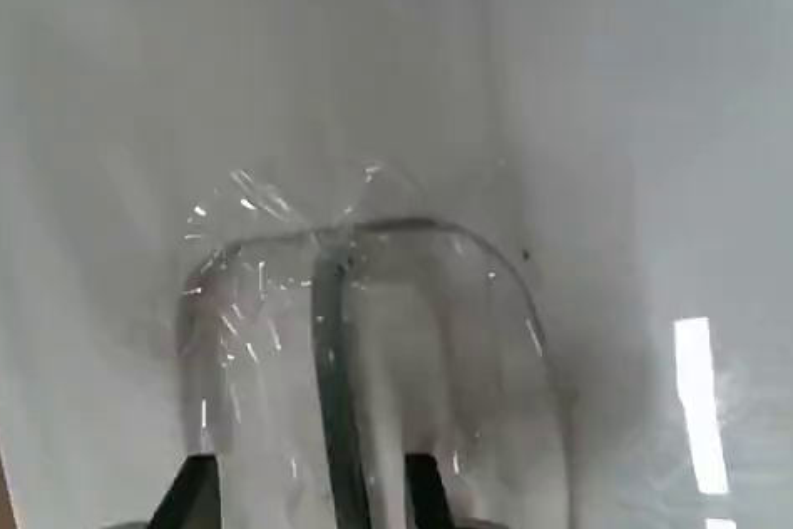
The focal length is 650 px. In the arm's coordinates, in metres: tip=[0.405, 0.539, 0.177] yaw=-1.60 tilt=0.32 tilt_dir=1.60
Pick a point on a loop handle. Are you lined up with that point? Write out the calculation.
Loop handle: pixel (345, 452)
Where the gripper would land: (344, 441)
Gap right in the image: about 0.000 m
Gap up in the image: about -0.003 m
Image right, in the arm's axes = (cos(yaw), sin(yaw)) = (cos(-1.60), sin(-1.60)) = (-0.029, -1.000)
Image up, in the arm's axes = (-sin(yaw), cos(yaw)) = (1.000, -0.029)
Move = gap right * image right + gap up * image up = 0.000 * (-0.029, -1.000) + (-0.003) * (1.000, -0.029) = (-0.003, 0.000) m
New position = tip + move = (0.405, 0.539) + (-0.003, 0.000) = (0.402, 0.539) m
Length of the move = sqrt((-0.003)^2 + 0.000^2) = 0.003 m
Lined up (within 0.02 m)? 0.003 < 0.02, so yes
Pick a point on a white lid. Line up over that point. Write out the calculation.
White lid: pixel (99, 218)
Where the gripper would land: (344, 441)
Gap right in the image: about -0.079 m
Gap up in the image: about 0.060 m
Image right, in the arm's axes = (cos(yaw), sin(yaw)) = (cos(-1.60), sin(-1.60)) = (-0.029, -1.000)
Image up, in the arm's axes = (-sin(yaw), cos(yaw)) = (1.000, -0.029)
Move = gap right * image right + gap up * image up = -0.079 * (-0.029, -1.000) + 0.060 * (1.000, -0.029) = (0.062, 0.077) m
New position = tip + move = (0.405, 0.539) + (0.062, 0.077) = (0.467, 0.616) m
Length of the move = sqrt(0.062^2 + 0.077^2) = 0.099 m
Lined up to begin with (within 0.02 m)? 0.099 >= 0.02, so no
